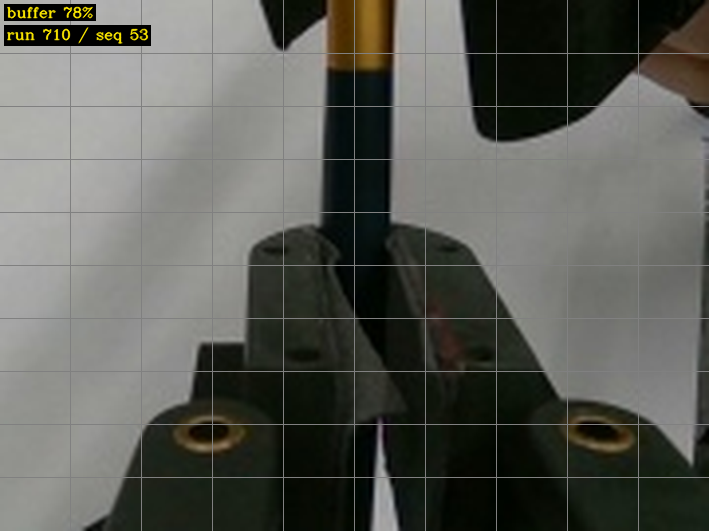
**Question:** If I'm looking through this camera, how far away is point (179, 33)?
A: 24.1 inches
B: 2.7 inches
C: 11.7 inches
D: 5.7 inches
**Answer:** C: 11.7 inches

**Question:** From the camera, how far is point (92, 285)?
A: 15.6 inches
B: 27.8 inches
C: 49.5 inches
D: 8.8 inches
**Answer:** D: 8.8 inches

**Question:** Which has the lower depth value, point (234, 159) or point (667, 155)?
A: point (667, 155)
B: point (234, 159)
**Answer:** B: point (234, 159)

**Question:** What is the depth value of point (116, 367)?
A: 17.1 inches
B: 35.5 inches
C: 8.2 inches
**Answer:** C: 8.2 inches

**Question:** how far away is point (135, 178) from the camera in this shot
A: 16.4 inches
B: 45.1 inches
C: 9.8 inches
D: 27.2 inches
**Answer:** C: 9.8 inches

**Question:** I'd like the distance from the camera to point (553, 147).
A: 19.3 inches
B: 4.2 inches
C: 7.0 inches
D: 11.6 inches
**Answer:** D: 11.6 inches

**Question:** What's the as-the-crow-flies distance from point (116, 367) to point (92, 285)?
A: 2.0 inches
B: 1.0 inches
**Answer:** B: 1.0 inches

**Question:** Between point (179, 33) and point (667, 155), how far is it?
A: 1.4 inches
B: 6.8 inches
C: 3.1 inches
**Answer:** B: 6.8 inches

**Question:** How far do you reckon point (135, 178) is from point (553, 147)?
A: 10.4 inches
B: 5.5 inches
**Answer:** B: 5.5 inches

